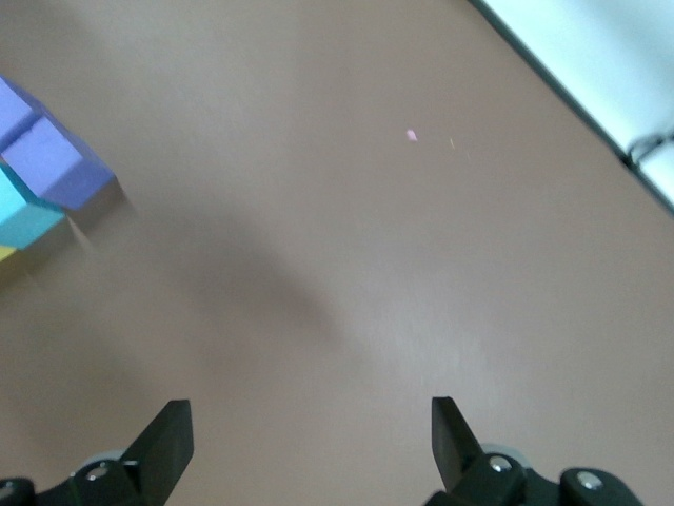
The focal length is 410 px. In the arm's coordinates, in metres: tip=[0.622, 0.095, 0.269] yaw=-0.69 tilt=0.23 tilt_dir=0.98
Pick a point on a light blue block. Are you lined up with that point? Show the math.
Light blue block: pixel (26, 216)
Where the gripper would land: (333, 340)
Error right in the image ≈ -0.311 m
Error up in the image ≈ 0.131 m
Image right, in the arm's axes = (cos(yaw), sin(yaw)) = (cos(-0.69), sin(-0.69)) = (0.771, -0.637)
Image up, in the arm's axes = (-sin(yaw), cos(yaw)) = (0.637, 0.771)
Move = error right × image right + error up × image up = -0.311 × (0.771, -0.637) + 0.131 × (0.637, 0.771) = (-0.156, 0.299) m
Goal = tip + move = (0.622, 0.095) + (-0.156, 0.299) = (0.466, 0.394) m
Length of the move = √((-0.156)² + 0.299²) = 0.337 m
Lined up (within 0.02 m)? 0.337 ≥ 0.02, so no
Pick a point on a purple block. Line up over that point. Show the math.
Purple block: pixel (53, 160)
Where the gripper would land: (333, 340)
Error right in the image ≈ -0.272 m
Error up in the image ≈ 0.182 m
Image right, in the arm's axes = (cos(yaw), sin(yaw)) = (cos(-0.69), sin(-0.69)) = (0.771, -0.637)
Image up, in the arm's axes = (-sin(yaw), cos(yaw)) = (0.637, 0.771)
Move = error right × image right + error up × image up = -0.272 × (0.771, -0.637) + 0.182 × (0.637, 0.771) = (-0.094, 0.314) m
Goal = tip + move = (0.622, 0.095) + (-0.094, 0.314) = (0.528, 0.409) m
Length of the move = √((-0.094)² + 0.314²) = 0.328 m
Lined up already (within 0.02 m)? 0.328 ≥ 0.02, so no
